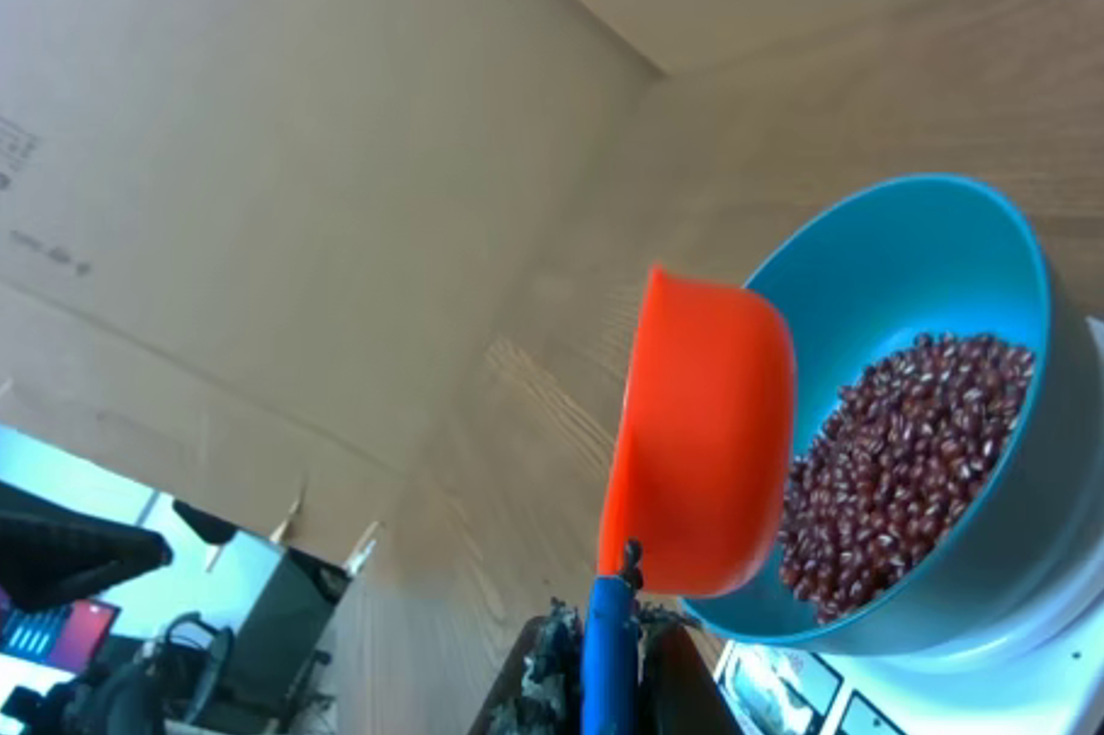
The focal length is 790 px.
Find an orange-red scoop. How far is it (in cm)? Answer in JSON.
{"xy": [695, 493], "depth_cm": 13.6}
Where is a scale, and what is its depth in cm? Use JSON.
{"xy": [947, 728], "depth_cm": 25.6}
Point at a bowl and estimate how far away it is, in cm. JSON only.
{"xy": [915, 263], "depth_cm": 30.1}
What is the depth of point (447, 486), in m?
0.89
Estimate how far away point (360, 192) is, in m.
0.94
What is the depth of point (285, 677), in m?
3.29
